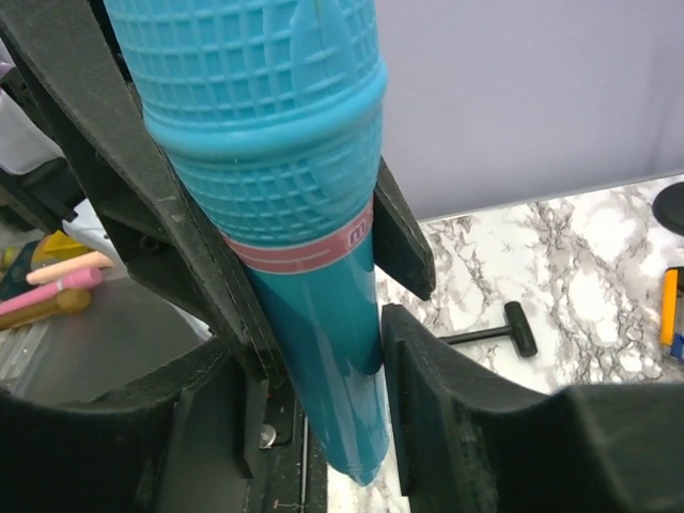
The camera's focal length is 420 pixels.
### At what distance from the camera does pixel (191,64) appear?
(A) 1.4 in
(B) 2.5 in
(B) 2.5 in

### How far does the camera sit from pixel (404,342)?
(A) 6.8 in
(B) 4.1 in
(B) 4.1 in

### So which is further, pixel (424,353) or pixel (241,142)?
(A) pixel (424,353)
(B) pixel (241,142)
(A) pixel (424,353)

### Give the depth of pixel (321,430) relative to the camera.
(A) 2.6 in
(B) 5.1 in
(B) 5.1 in

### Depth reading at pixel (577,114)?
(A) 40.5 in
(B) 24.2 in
(B) 24.2 in

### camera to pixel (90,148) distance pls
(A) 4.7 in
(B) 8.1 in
(A) 4.7 in

